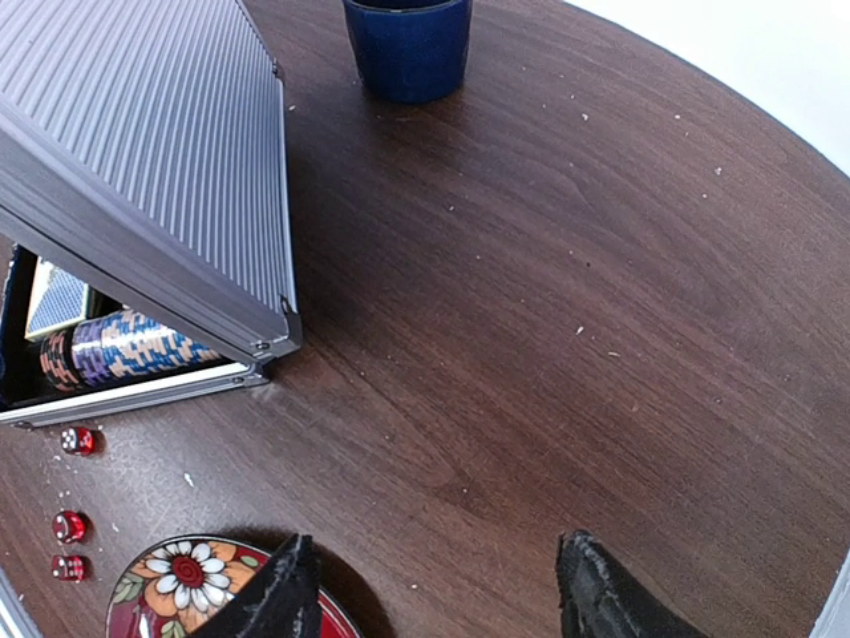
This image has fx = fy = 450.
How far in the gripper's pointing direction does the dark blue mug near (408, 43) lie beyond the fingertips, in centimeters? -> approximately 23.8 cm
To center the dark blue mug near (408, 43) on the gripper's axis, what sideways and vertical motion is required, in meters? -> left: 0.017 m, then up: 0.146 m
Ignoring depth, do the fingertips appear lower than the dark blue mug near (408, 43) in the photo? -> yes
